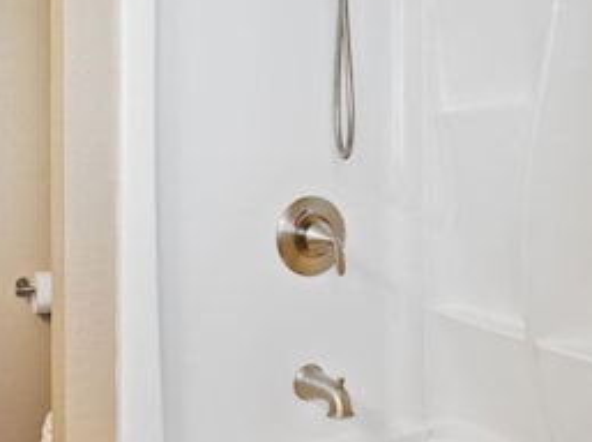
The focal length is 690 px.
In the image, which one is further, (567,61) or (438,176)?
(438,176)

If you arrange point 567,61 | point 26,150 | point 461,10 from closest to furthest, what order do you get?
point 567,61, point 461,10, point 26,150

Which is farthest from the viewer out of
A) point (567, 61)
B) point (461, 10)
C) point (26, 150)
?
point (26, 150)

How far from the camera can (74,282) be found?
4.02ft

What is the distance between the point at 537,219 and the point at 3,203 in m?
1.87

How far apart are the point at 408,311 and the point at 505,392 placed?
26cm

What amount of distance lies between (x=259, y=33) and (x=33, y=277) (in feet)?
5.08

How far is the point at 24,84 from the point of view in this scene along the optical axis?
8.05 feet

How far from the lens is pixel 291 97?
1.36 meters

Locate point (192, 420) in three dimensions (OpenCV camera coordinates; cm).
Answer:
(-18, 35, 131)

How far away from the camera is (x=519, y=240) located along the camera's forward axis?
1.36 metres

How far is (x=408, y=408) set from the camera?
1.56 metres

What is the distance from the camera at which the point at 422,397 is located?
1.58 m

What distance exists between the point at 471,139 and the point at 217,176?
544 mm

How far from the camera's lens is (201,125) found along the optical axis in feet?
4.18

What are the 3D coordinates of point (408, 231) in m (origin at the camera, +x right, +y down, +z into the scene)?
(0.25, 0.02, 1.54)

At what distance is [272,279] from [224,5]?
0.54 m

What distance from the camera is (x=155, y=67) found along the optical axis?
1184 mm

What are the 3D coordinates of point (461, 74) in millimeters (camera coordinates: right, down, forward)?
(360, -318, 1452)

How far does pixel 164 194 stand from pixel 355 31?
1.78 ft

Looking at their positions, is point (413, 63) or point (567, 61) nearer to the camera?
point (567, 61)

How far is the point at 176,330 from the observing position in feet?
4.21
